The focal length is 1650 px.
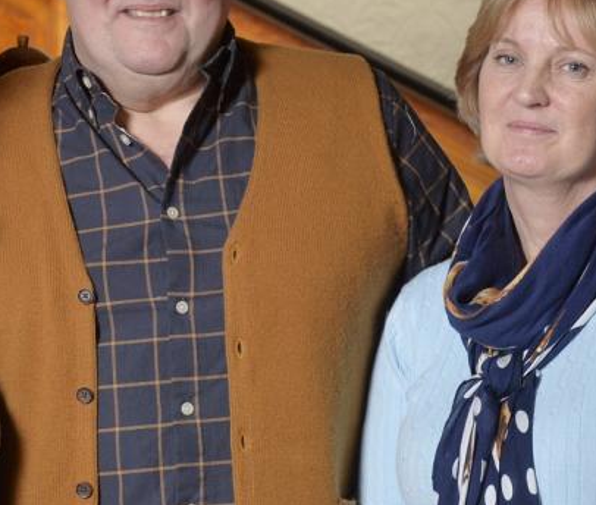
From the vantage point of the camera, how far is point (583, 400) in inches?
67.7

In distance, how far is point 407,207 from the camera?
215 centimetres

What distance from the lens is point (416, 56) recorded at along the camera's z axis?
12.0ft

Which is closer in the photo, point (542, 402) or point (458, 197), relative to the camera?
point (542, 402)

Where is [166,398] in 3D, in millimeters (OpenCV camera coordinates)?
(-156, 174, 1952)

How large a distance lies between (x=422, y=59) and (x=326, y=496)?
183 cm

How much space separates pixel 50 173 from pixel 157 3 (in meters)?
0.24

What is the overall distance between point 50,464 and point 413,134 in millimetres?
673

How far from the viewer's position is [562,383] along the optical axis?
1737 millimetres

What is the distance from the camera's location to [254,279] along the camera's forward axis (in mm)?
1997

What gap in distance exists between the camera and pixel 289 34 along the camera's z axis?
3259 millimetres

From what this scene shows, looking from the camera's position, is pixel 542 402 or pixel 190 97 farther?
pixel 190 97

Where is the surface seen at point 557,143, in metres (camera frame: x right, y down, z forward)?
(0.28, -0.12, 1.80)

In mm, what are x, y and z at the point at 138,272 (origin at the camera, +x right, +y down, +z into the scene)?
(-192, 24, 1983)

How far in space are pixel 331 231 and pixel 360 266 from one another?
6cm

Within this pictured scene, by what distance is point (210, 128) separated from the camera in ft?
6.88

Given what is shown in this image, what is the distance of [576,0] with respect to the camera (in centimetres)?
180

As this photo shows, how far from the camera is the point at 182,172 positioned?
2.05 m

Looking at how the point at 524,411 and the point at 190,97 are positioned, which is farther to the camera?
the point at 190,97

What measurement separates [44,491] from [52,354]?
0.53 feet

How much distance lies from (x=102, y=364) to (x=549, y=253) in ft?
1.81
